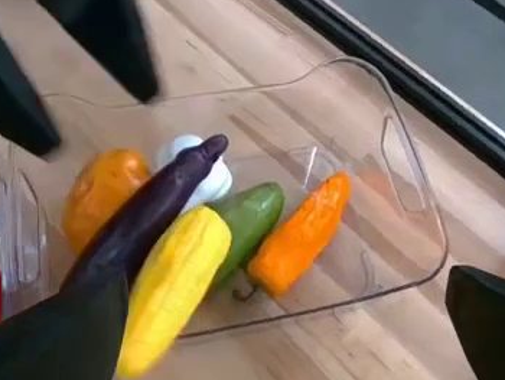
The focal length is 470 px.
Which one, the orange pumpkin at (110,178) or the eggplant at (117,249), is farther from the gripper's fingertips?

The orange pumpkin

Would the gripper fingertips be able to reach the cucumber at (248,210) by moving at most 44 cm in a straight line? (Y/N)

Y

